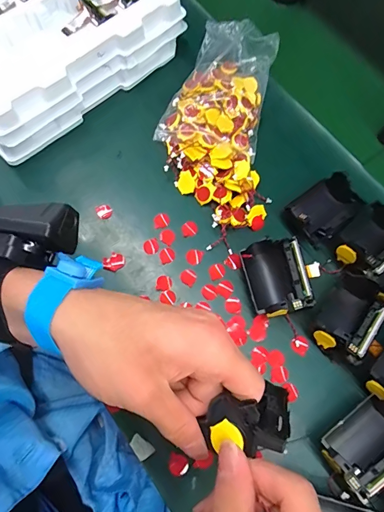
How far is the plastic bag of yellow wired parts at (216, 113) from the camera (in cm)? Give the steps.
Opposite edges: (227, 21), (213, 227)
True span ≈ 22.7 cm
Span in pixels = √((227 - 213)² + (227 - 21)²) = 206 px
Focal length ≈ 370 px
Distance from the camera = focal length × true span / span in pixels = 370 × 22.7 / 206 = 40.8 cm
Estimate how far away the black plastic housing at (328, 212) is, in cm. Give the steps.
Opposite edges: (288, 227), (349, 182)
True span ≈ 7.8 cm
Span in pixels = √((349 - 288)² + (227 - 182)²) = 76 px
Distance from the camera = focal length × true span / span in pixels = 370 × 7.8 / 76 = 38.0 cm
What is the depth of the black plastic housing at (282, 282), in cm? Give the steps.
Opposite edges: (266, 238), (287, 313)
True span ≈ 7.4 cm
Span in pixels = √((287 - 266)² + (313 - 238)²) = 78 px
Distance from the camera = focal length × true span / span in pixels = 370 × 7.4 / 78 = 35.1 cm
